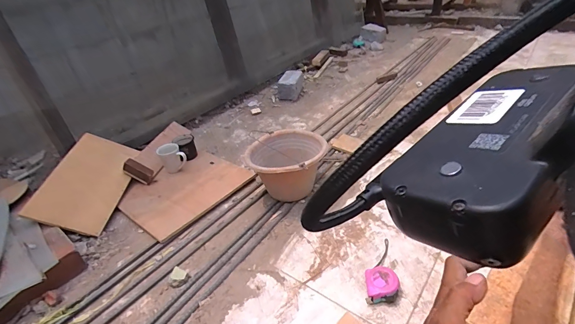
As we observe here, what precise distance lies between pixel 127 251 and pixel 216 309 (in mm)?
390

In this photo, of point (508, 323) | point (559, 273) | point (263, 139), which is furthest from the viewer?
point (263, 139)

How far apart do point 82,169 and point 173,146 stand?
0.35 meters

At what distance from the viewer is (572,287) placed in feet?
0.88

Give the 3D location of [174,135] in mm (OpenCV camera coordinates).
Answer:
(-535, -128, 1531)

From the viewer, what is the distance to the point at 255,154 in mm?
1121

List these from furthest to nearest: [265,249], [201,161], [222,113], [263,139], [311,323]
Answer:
[222,113], [201,161], [263,139], [265,249], [311,323]

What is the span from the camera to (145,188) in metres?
1.25

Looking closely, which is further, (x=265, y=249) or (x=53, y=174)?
(x=53, y=174)

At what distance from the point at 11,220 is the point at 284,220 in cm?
89.1

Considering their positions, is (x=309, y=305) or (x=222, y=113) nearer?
(x=309, y=305)

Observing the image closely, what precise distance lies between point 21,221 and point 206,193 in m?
0.57

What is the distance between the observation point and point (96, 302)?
2.765 ft

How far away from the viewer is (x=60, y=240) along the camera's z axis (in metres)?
0.97

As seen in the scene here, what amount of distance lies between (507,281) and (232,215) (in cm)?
88.5

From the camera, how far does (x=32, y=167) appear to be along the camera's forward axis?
155.4 centimetres

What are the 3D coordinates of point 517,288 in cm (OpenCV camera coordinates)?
(19.4, 10.6, 27.1)

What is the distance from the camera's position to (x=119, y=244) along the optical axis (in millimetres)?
1019

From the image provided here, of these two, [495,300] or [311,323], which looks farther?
[311,323]

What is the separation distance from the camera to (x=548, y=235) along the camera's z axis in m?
0.31

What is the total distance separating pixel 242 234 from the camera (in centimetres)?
99.5

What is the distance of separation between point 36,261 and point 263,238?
2.005ft

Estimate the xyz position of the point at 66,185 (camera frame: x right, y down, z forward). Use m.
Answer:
(-0.823, 0.086, 1.198)
